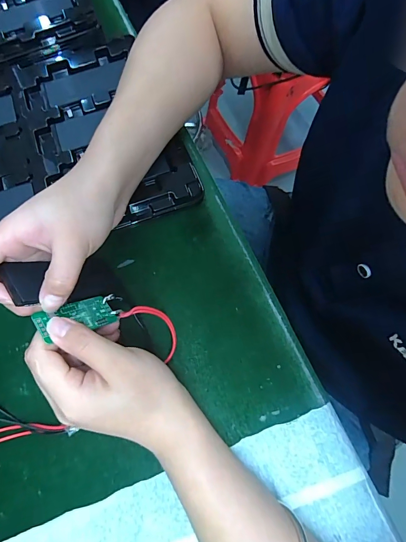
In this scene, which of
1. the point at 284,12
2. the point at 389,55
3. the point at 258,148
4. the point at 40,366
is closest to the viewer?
the point at 40,366

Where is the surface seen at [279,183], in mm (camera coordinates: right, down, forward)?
(236, -289, 1132)

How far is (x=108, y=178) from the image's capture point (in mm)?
216

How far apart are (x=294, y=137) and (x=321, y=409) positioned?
1.16 metres

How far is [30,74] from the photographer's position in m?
0.33

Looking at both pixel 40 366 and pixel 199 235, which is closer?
pixel 40 366

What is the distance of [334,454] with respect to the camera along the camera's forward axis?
0.844 feet

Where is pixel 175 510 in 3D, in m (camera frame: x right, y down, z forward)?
(-0.022, 0.168, 0.239)

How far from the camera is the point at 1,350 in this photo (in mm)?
258

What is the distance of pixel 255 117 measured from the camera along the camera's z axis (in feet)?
3.14

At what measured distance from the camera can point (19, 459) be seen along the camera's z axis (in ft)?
0.77

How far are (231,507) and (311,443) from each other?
0.293 feet

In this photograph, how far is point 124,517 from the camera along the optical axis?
0.23m

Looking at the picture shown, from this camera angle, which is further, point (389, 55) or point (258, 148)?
point (258, 148)

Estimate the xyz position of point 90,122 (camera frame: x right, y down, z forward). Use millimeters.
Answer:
(-115, -150, 319)

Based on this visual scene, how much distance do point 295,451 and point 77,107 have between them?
1.200 ft

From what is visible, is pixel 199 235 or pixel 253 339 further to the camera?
pixel 199 235

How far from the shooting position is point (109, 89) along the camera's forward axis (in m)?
0.33

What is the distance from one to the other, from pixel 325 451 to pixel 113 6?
0.51 metres

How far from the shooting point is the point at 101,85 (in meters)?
0.33

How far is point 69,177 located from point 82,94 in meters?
0.17

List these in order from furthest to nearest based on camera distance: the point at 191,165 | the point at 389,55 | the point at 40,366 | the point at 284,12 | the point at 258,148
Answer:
the point at 258,148 → the point at 191,165 → the point at 284,12 → the point at 389,55 → the point at 40,366

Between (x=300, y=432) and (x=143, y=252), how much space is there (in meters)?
0.19
